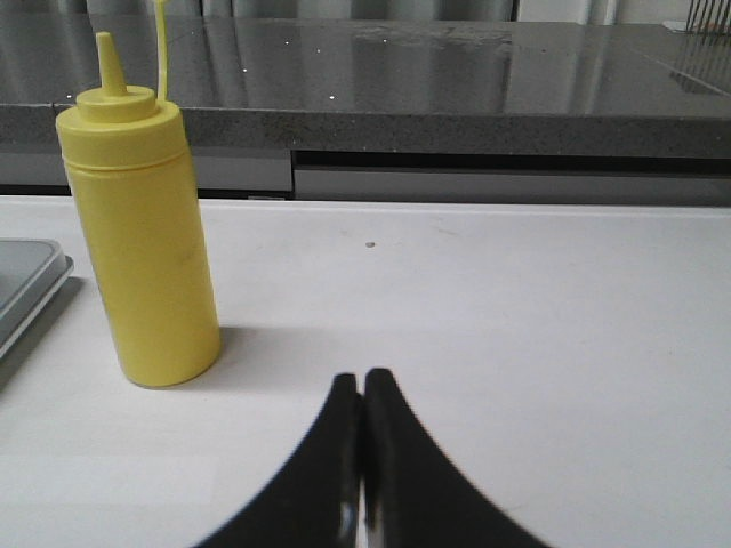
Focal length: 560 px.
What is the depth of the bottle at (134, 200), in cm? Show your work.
Physical size ≈ 20.1 cm
Endpoints: (105, 32), (166, 387)
Size in pixels = √((166 − 105)² + (387 − 32)²) = 360 px
Distance = focal length × physical size ÷ size in pixels = 560 × 20.1 ÷ 360 = 31.3 cm
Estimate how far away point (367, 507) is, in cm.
9.9
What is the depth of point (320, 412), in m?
0.092
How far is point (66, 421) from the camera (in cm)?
32.2
